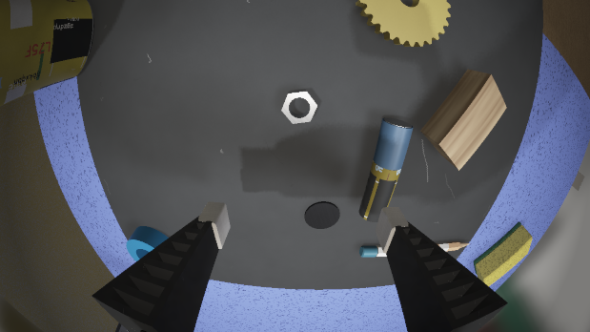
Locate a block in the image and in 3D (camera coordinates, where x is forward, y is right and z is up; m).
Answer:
(465, 117), at (0.090, 0.095, 0.027)

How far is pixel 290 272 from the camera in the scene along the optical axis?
0.609 ft

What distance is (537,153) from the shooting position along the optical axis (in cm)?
12.3

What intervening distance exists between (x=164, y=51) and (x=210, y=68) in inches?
1.30

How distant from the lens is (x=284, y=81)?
0.350 feet

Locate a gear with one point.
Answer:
(405, 18)

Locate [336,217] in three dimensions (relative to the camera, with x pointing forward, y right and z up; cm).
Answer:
(14.8, 3.0, -3.7)

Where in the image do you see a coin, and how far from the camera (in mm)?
[321,215], 147 mm

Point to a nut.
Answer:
(301, 115)

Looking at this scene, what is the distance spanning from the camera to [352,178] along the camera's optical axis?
0.443ft

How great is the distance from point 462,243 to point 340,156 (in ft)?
0.592

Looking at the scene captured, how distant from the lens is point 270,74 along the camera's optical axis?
10.5cm

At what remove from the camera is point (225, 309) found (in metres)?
0.241

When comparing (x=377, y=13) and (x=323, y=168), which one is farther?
(x=323, y=168)

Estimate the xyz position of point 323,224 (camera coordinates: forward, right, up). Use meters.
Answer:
(0.152, 0.021, -0.043)

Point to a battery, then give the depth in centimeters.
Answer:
(385, 167), 11.2 centimeters

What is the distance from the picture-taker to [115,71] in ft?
0.319

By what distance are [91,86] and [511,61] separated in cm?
31.7

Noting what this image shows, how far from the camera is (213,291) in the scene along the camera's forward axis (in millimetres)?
215

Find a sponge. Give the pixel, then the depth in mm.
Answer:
[503, 255], 167 mm

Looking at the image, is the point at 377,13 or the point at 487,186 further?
the point at 487,186

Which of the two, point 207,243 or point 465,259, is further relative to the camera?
point 465,259

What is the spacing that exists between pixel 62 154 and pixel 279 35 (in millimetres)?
244
